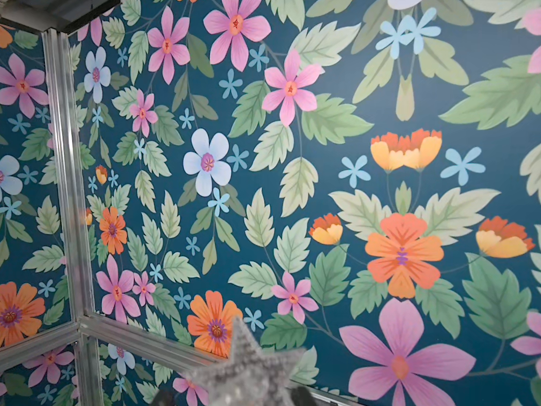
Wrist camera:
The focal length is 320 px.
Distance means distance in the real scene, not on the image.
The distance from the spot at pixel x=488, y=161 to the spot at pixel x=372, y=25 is 159 millimeters.
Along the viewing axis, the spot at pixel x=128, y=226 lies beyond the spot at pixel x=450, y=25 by 230 millimeters.
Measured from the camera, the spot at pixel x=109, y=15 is 507 millimeters away.
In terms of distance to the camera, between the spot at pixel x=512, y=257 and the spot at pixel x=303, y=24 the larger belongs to the spot at pixel x=303, y=24.
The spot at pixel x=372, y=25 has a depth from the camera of 338 millimeters.
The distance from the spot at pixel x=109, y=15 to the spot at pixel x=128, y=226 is 330 millimeters.
